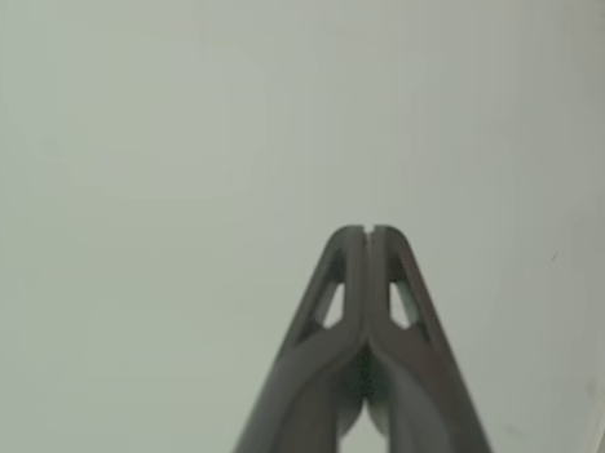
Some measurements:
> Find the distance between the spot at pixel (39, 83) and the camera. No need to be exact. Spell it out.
sixty-six centimetres
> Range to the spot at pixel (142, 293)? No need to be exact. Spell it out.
seventy-seven centimetres
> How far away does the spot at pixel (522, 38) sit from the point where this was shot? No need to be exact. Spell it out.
sixty-two centimetres
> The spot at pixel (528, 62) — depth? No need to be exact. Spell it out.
sixty-three centimetres
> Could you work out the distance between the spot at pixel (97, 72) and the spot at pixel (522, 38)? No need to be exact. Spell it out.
forty-three centimetres
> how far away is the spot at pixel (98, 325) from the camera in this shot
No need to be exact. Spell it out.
seventy-nine centimetres
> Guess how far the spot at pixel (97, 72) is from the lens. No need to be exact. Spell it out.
sixty-five centimetres
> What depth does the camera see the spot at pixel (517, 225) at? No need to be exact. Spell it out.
seventy-two centimetres
